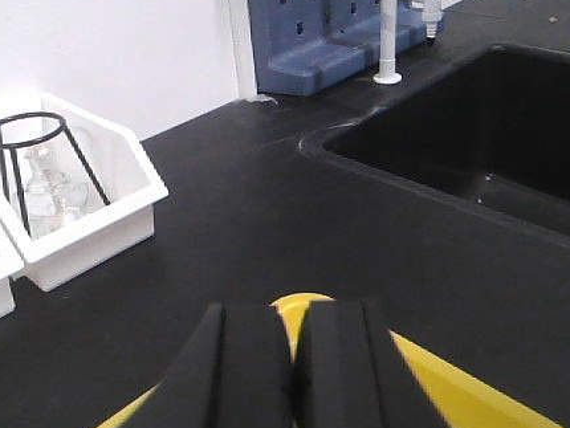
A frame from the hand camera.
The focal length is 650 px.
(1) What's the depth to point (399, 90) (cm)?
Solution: ~99.6 cm
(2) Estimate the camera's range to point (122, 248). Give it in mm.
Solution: ~683 mm
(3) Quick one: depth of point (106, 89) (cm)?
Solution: ~84.5 cm
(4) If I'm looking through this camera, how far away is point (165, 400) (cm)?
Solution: ~9.3 cm
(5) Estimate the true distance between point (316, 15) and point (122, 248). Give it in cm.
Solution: ~55.5 cm
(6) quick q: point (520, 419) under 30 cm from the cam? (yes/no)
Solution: No
